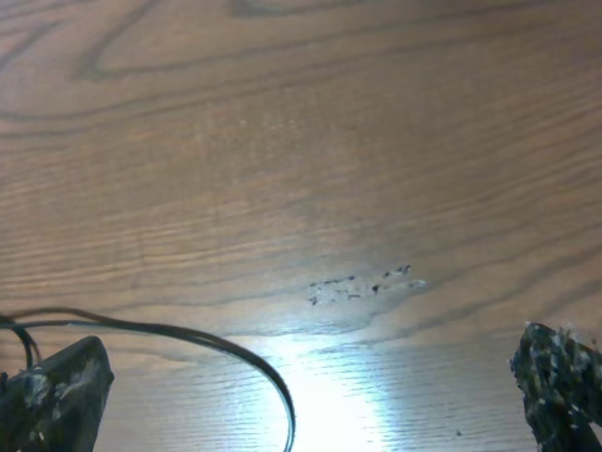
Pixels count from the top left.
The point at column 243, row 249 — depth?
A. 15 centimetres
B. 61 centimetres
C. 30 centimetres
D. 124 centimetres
C.
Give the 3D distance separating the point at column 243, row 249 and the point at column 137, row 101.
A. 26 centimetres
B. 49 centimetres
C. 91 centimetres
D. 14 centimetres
D.
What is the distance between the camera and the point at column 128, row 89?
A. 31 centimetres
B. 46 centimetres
A.
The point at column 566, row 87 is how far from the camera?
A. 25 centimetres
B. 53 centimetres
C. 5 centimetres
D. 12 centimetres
A.
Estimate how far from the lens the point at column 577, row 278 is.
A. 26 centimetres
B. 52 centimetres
A.
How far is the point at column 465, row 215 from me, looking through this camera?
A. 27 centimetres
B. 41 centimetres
A.
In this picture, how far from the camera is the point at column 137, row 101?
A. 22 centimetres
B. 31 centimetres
B.
